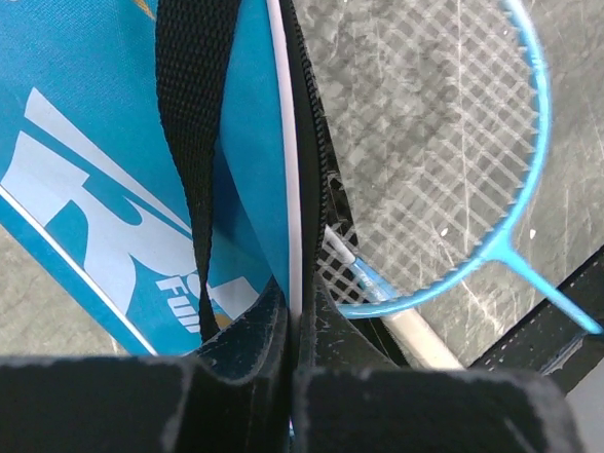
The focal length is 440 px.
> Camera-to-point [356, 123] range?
319 mm
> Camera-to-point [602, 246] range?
462 mm
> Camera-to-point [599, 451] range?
514 mm
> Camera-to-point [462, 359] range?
403 mm
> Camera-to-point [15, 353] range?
263 mm
